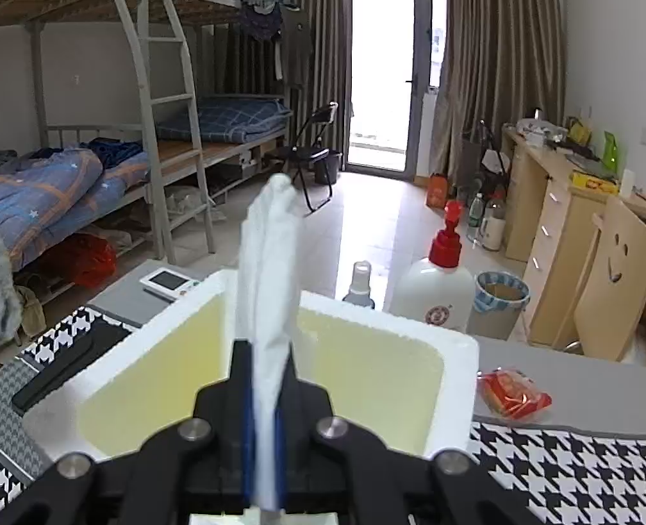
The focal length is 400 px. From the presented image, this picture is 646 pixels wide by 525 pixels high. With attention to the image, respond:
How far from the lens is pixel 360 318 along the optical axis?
23.2cm

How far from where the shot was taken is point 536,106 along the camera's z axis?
287.2cm

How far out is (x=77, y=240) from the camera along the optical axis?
5.342 feet

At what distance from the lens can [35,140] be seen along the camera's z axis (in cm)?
192.8

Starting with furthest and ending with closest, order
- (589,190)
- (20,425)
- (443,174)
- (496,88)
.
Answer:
(443,174), (496,88), (589,190), (20,425)

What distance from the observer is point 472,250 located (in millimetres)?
2446

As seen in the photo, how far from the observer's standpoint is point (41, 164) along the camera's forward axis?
1.264 metres

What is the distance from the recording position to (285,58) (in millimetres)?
3006

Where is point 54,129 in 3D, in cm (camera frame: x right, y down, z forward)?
(-166.0, -84.6, 194.0)

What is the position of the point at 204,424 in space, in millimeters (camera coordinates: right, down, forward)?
(-24, 34, 74)

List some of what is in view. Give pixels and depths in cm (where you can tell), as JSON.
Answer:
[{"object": "lotion pump bottle", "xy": [432, 289], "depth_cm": 32.6}, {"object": "white foam box", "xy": [387, 327], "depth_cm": 22.4}, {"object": "white folded cloth", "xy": [268, 263], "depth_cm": 12.3}, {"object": "small spray bottle", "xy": [358, 286]}, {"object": "red snack packet", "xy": [512, 395], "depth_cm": 35.7}, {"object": "houndstooth tablecloth", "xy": [611, 475]}]

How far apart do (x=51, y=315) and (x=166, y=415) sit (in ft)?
5.495

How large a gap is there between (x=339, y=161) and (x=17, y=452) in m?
3.566

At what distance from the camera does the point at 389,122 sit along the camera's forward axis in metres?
3.547

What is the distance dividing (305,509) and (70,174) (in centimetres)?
155.0

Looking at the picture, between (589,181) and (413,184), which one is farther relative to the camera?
(413,184)

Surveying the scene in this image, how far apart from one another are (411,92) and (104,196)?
2.880m

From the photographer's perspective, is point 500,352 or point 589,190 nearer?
point 500,352
